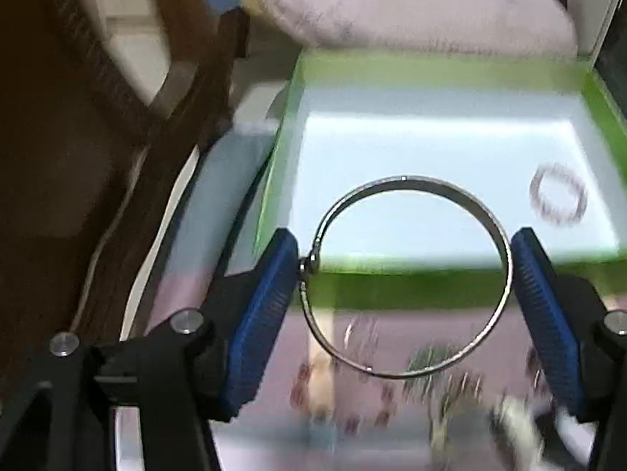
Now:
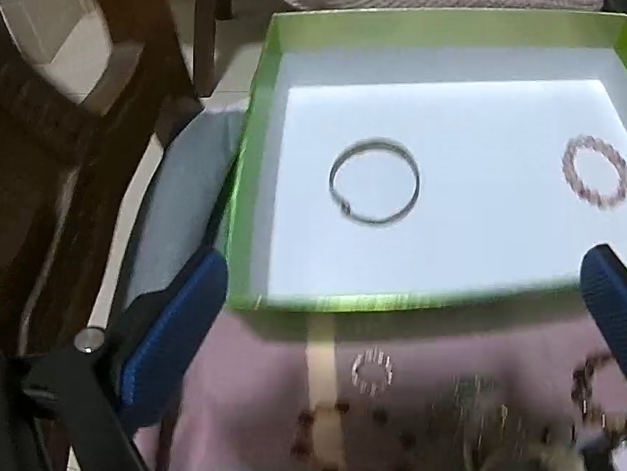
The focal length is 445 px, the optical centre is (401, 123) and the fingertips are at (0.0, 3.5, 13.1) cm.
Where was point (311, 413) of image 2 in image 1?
[310, 365]
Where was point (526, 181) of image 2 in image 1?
[498, 200]
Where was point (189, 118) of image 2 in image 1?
[220, 135]
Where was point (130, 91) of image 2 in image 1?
[186, 102]
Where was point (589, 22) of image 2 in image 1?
[560, 71]
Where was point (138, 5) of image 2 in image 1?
[196, 31]
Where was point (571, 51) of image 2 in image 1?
[544, 95]
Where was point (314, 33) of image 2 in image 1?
[332, 71]
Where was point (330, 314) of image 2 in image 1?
[332, 279]
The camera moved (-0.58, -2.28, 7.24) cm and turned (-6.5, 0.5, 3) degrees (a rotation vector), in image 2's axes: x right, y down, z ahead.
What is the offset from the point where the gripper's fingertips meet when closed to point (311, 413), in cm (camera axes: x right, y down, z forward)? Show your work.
Same point in image 1: (310, 365)
Lens distortion: too large to triangulate
Depth by eye ≈ 19.2 cm
Right of the camera ≈ -4.7 cm
Down from the camera ≈ 15.1 cm
From the fingertips = (right, down, depth) - fingertips = (-4.7, 15.1, 19.2) - (0.0, 3.5, 13.1) = (-4.7, 11.6, 6.1) cm
If I closed now, would that point be between the fingertips? no
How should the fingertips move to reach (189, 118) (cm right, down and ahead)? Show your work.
Same point in image 1: (220, 135)
Lens distortion: too large to triangulate
Depth by eye ≈ 28.9 cm
Right of the camera ≈ -15.0 cm
Down from the camera ≈ -0.3 cm
From the fingertips = (right, down, depth) - fingertips = (-15.0, -0.3, 28.9) - (0.0, 3.5, 13.1) = (-15.0, -3.8, 15.8) cm
If I closed now, would that point be between the fingertips? no
